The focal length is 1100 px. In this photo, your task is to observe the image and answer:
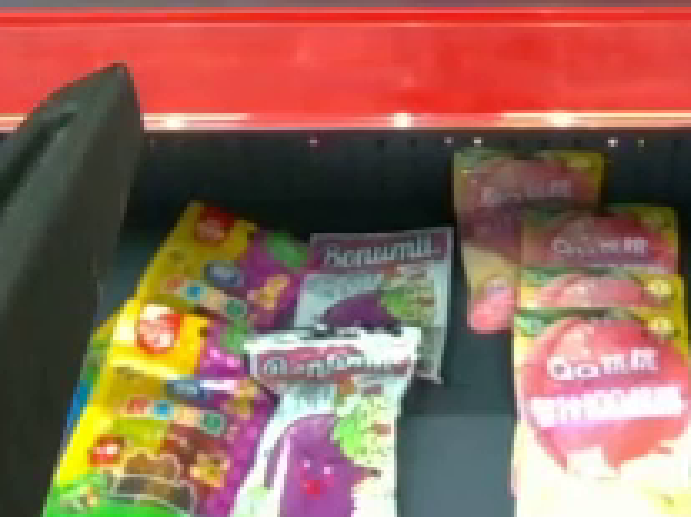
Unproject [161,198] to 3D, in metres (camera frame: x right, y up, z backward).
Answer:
(-0.134, 0.047, -0.842)

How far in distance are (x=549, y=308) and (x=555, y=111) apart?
386mm

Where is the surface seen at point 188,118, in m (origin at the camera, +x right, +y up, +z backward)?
(-0.050, 0.046, -0.361)

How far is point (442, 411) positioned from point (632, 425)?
0.405ft

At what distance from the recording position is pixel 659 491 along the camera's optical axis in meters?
0.66

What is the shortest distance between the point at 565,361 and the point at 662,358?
6.2cm

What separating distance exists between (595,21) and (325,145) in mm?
478

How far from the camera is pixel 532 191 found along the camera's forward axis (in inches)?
31.79

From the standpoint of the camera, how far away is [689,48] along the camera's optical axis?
0.34 m

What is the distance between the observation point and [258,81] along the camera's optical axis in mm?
353

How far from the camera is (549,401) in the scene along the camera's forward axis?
687 mm

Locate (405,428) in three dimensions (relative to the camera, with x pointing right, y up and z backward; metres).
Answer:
(0.040, -0.108, -0.717)

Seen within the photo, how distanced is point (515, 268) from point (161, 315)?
0.24 meters

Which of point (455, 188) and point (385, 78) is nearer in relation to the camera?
point (385, 78)

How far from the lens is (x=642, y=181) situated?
0.80 meters

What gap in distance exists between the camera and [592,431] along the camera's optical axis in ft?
2.22

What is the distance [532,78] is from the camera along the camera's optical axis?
0.34 m

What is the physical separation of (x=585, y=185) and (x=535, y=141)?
0.163 feet

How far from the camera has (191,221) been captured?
2.681ft
